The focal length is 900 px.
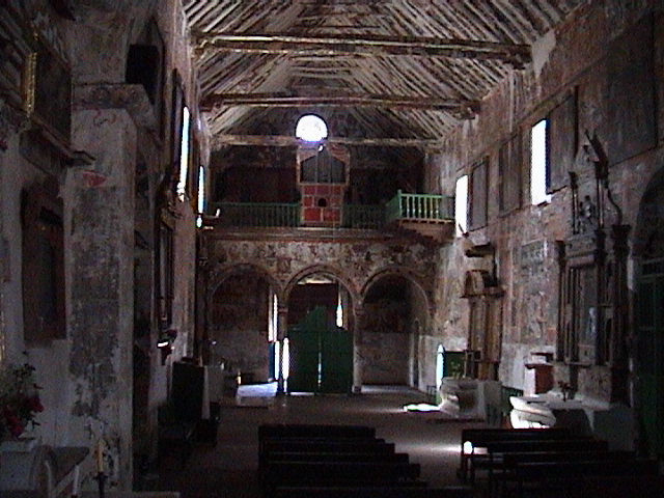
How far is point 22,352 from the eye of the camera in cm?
769

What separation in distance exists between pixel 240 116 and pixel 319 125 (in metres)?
3.42

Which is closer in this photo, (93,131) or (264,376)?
(93,131)

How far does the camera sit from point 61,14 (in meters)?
9.23

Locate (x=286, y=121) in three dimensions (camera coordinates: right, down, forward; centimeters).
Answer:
(-158, -446, 3173)

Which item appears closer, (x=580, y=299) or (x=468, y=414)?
(x=580, y=299)

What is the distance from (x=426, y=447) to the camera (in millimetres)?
16375

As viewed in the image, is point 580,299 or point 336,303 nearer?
point 580,299

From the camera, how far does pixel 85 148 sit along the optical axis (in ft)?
32.2

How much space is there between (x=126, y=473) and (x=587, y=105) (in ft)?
35.4

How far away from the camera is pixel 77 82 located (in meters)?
9.66

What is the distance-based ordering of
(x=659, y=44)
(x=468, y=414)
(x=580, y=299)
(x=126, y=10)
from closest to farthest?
(x=126, y=10), (x=659, y=44), (x=580, y=299), (x=468, y=414)

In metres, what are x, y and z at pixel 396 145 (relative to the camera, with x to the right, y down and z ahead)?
(2.18, -3.47, 30.38)

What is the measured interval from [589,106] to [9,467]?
13.1 m

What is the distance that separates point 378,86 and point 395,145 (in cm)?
260

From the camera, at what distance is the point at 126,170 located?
32.9 ft

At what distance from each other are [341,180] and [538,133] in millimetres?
11145

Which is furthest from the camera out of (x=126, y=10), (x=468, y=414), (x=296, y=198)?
(x=296, y=198)

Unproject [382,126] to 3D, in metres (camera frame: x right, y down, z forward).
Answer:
(1.76, -4.30, 31.64)

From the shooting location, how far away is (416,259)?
98.4ft

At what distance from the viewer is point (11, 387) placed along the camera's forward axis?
6.32 meters

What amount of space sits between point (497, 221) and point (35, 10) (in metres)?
15.9

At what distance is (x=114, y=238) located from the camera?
32.0ft
